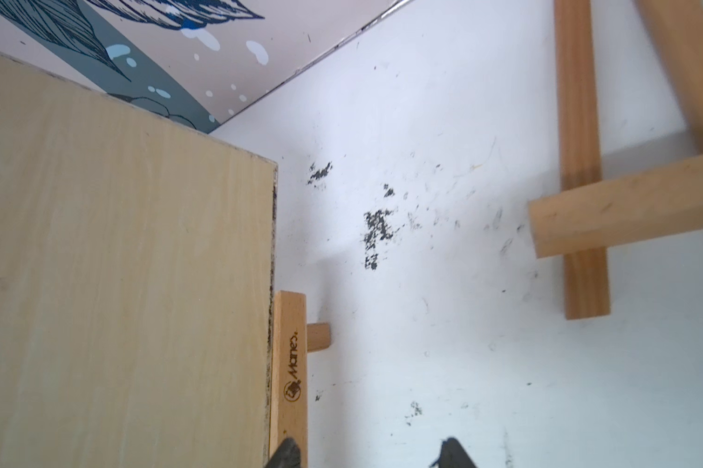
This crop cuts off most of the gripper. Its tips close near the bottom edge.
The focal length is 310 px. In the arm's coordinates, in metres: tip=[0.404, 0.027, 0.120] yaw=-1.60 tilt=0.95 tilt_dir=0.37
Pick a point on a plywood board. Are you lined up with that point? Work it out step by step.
Plywood board: pixel (98, 219)
Going straight down, the gripper lands at: (456, 435)
Offset right in the image ≈ -0.134 m
Offset up in the image ≈ 0.092 m
Image right, in the arm's axes = (cos(yaw), sin(yaw)) = (cos(-1.60), sin(-1.60)) = (-0.029, -1.000)
Image up, in the arm's axes = (-sin(yaw), cos(yaw)) = (1.000, -0.029)
Move = offset right * image right + offset up * image up = -0.134 * (-0.029, -1.000) + 0.092 * (1.000, -0.029) = (0.096, 0.131) m
Target = tip + move = (0.404, 0.027) + (0.096, 0.131) = (0.500, 0.158) m
Distance to move = sqrt(0.096^2 + 0.131^2) = 0.162 m
Lined up (within 0.02 m)? 0.162 >= 0.02, so no
